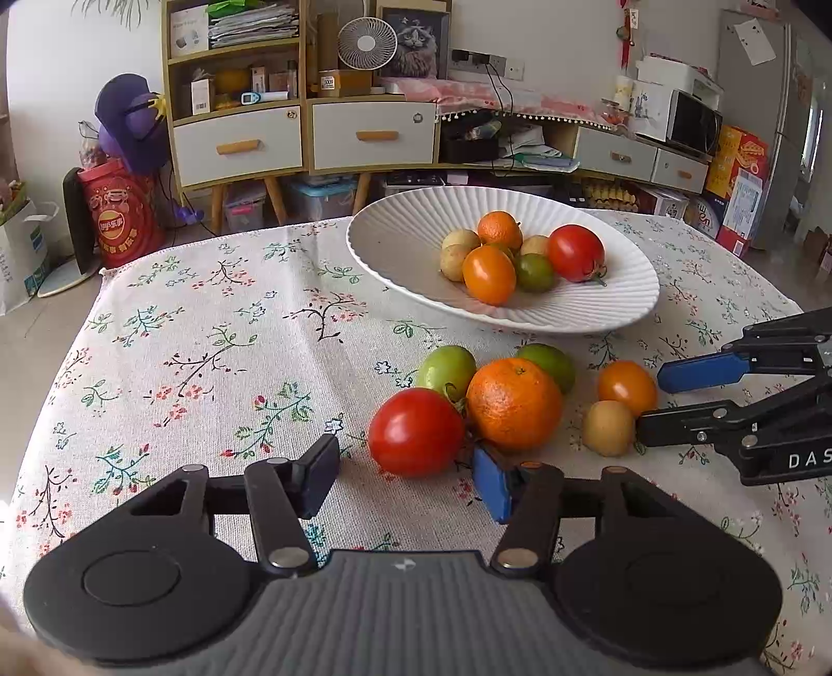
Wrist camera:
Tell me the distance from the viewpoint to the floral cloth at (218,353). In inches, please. 8.0
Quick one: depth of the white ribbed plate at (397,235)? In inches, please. 10.2
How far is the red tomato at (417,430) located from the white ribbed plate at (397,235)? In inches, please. 6.5
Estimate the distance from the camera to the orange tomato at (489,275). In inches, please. 8.2
